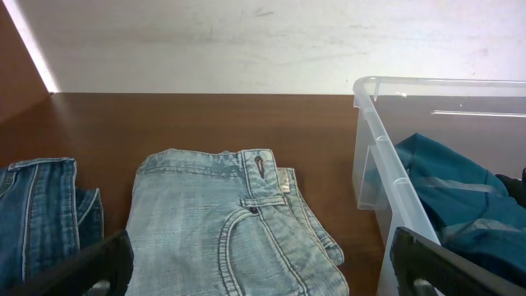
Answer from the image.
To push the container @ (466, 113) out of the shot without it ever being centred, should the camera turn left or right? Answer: Left
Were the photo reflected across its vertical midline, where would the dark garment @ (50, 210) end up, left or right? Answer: Right
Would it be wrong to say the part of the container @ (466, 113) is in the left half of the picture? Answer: Yes
